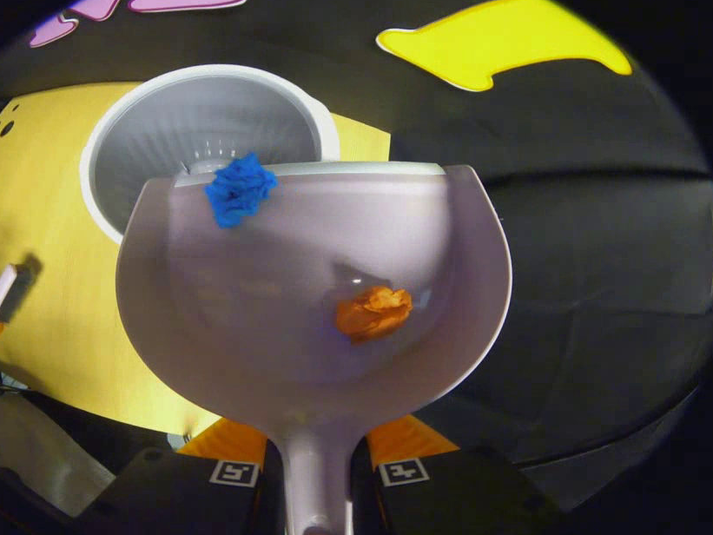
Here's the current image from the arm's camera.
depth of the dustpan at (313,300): 154 millimetres.
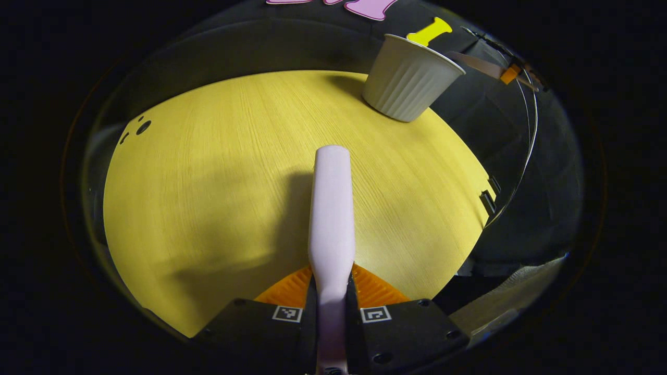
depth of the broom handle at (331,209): 115 millimetres.
